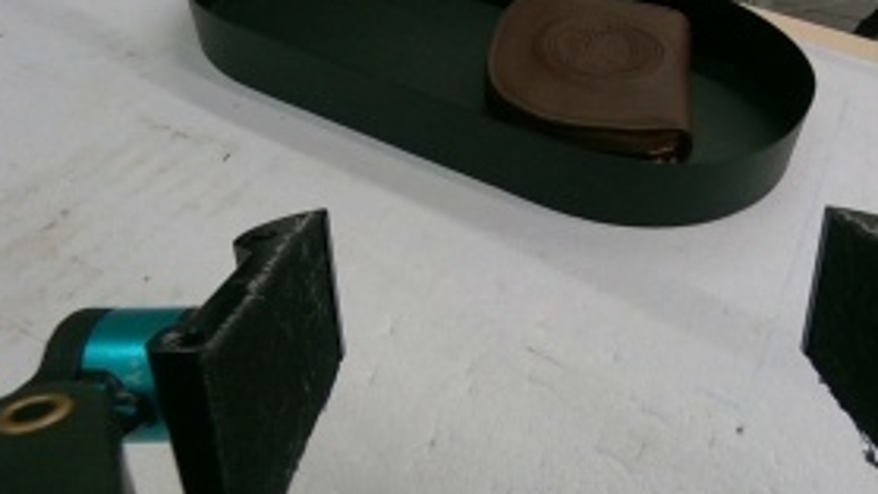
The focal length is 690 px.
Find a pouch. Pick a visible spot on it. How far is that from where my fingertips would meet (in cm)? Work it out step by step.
Where the fingertips would meet: at (572, 328), depth ~ 11.2 cm
Pouch: at (586, 67), depth ~ 27.3 cm
Ahead = object depth - fingertip depth = 27.3 - 11.2 = 16.1 cm
Right of the fingertips ~ 1.9 cm
Down from the fingertips ~ -9.5 cm
Straight-line distance = sqrt(ahead**2 + right**2 + down**2) = sqrt(16.1**2 + 1.9**2 + (-9.5)**2) = 18.8 cm
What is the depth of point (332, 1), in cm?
36.2
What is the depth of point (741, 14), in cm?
31.8
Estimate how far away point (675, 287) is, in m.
0.233
